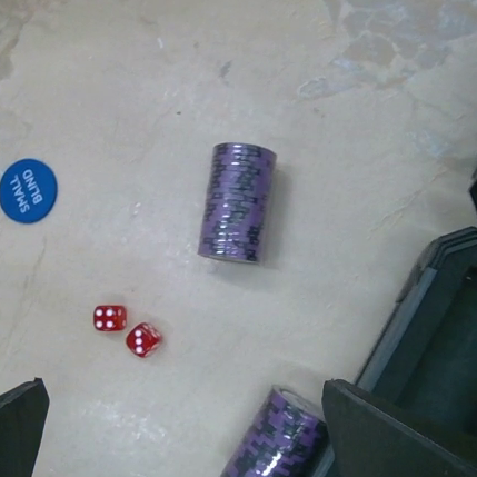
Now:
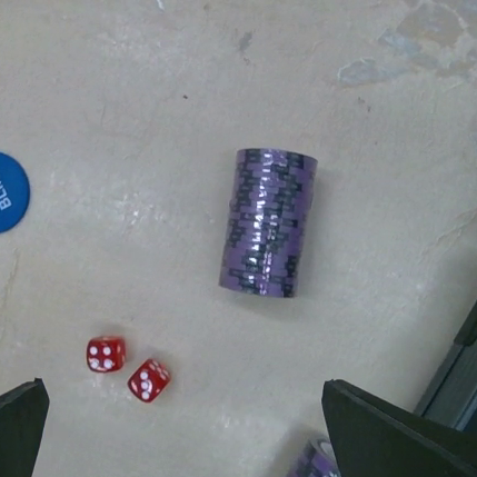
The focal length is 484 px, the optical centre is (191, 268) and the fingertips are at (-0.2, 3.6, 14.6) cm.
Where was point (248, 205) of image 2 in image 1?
[217, 186]
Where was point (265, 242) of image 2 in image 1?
[230, 215]
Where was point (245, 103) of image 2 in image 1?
[224, 115]
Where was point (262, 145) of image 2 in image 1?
[231, 141]
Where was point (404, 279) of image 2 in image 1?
[355, 253]
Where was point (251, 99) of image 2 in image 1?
[230, 112]
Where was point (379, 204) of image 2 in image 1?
[333, 191]
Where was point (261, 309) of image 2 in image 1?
[238, 281]
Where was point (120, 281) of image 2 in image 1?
[124, 259]
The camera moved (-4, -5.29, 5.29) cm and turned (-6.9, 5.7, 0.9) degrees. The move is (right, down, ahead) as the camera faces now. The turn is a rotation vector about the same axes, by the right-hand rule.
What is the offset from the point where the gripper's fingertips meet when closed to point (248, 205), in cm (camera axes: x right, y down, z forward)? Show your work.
In image 1: (217, 186)
Lens distortion: small
With the camera's turn undone = (217, 186) rotated by (6.9, -5.7, -0.9) degrees = (167, 124)
Disparity in x = 167 - 248 = -81 px
Pixels from centre = 167 - 191 = -24 px
Depth = (focal length * move right - pixels from centre * move ahead) / disparity = (484 * (-4) - (-24) * 5.29) / (-81) = (-1936 - (-126.96)) / (-81) = -1809.04 / (-81) = 22.3 cm
Right of the camera = (x - centre x) * depth / focal length = (248 - 191) * 22.3 / 484 = 2.6 cm
Down from the camera = (y - centre y) * depth / focal length = (205 - 268) * 22.3 / 484 = -2.9 cm
Offset = (right, down, depth) - fingertips = (2.6, -2.9, 22.3) - (-0.2, 3.6, 14.6) = (2.8, -6.5, 7.7) cm
Between the fingers? no
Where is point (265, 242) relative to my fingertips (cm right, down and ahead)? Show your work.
In image 1: (230, 215)
Lens distortion: small
With the camera's turn undone = (230, 215) rotated by (6.9, -5.7, -0.9) degrees = (181, 155)
Disparity in y = 155 - 242 = -87 px
Pixels from centre = 155 - 268 = -113 px
Depth = (focal length * move down - pixels from centre * move ahead) / disparity = (484 * (-5.29) - (-113) * 5.29) / (-87) = (-2560.36 - (-597.77)) / (-87) = -1962.59 / (-87) = 22.6 cm
Right of the camera = (x - centre x) * depth / focal length = (265 - 191) * 22.6 / 484 = 3.5 cm
Down from the camera = (y - centre y) * depth / focal length = (242 - 268) * 22.6 / 484 = -1.2 cm
Offset = (right, down, depth) - fingertips = (3.5, -1.2, 22.6) - (-0.2, 3.6, 14.6) = (3.7, -4.8, 8.0) cm
Between the fingers? no
